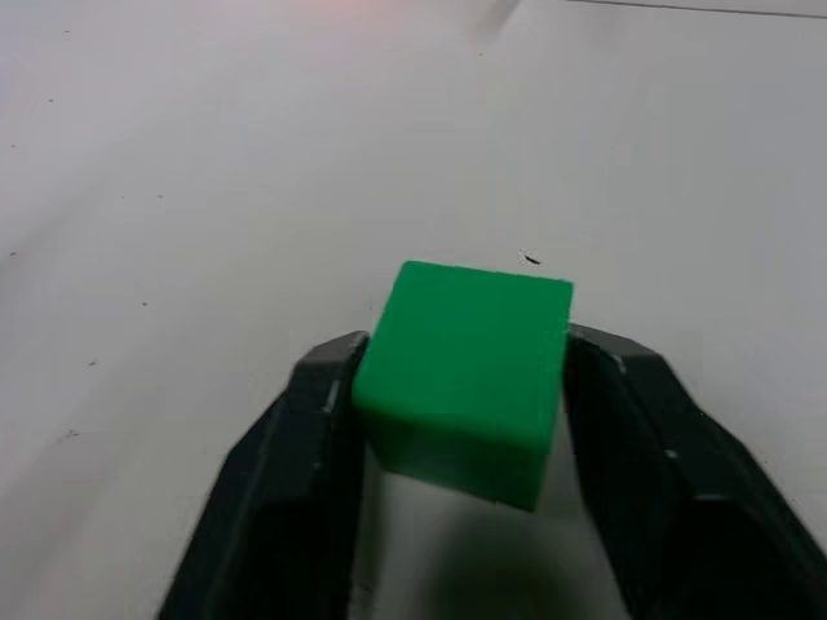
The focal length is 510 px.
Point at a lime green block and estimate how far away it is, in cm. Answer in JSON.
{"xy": [458, 380], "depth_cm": 7.3}
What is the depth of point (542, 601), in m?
0.08
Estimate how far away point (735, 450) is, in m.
0.06
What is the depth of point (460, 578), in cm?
8.2
